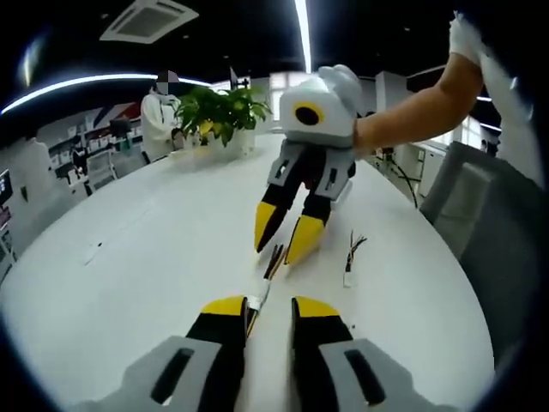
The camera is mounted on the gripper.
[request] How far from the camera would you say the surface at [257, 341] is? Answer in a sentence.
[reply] In this image, the depth of the surface at [257, 341] is roughly 11.6 cm.
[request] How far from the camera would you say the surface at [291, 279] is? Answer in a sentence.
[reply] In this image, the depth of the surface at [291, 279] is roughly 17.3 cm.
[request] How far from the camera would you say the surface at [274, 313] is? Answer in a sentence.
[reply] In this image, the depth of the surface at [274, 313] is roughly 14.0 cm.
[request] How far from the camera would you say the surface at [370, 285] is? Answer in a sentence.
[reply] In this image, the depth of the surface at [370, 285] is roughly 15.4 cm.
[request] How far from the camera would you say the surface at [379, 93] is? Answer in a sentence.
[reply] In this image, the depth of the surface at [379, 93] is roughly 374.4 cm.
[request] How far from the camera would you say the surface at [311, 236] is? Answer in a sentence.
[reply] In this image, the depth of the surface at [311, 236] is roughly 15.8 cm.
